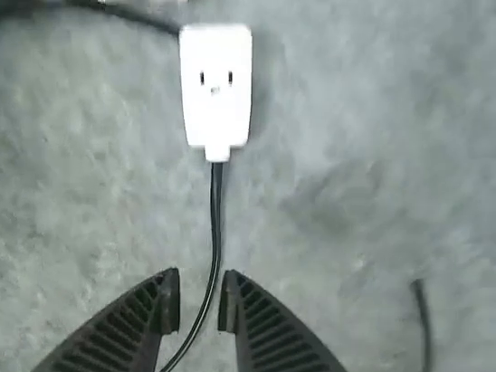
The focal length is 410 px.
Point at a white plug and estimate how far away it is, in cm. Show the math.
Pixel: (215, 50)
Opposite edges: (215, 24), (215, 161)
Span in pixels = 161 - 24 = 137 px
True span ≈ 6.0 cm
Depth = focal length * true span / span in pixels = 410 * 6.0 / 137 = 18.0 cm
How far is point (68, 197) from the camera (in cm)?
20.1
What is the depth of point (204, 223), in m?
0.209
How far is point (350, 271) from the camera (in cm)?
22.1
